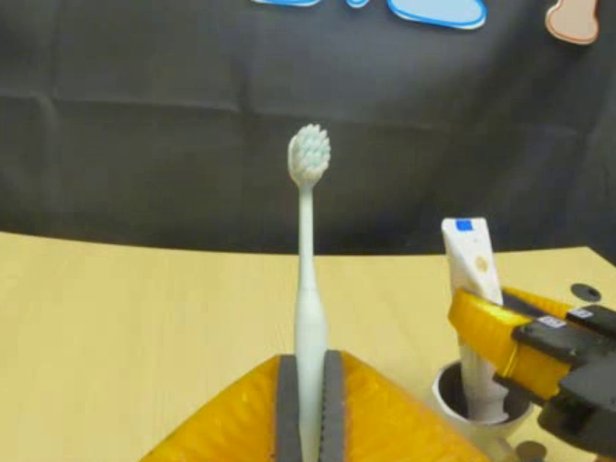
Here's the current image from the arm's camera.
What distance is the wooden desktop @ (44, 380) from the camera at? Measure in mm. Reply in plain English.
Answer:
About 371 mm.
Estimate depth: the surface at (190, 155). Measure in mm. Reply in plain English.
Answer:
Approximately 696 mm.
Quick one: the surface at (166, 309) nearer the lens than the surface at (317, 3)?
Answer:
yep
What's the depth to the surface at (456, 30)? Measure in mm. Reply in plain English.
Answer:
Estimated at 660 mm.
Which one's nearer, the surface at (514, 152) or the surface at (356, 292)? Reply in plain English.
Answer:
The surface at (356, 292), by the look of it.
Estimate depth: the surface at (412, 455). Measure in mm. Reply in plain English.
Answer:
Maybe 83 mm.
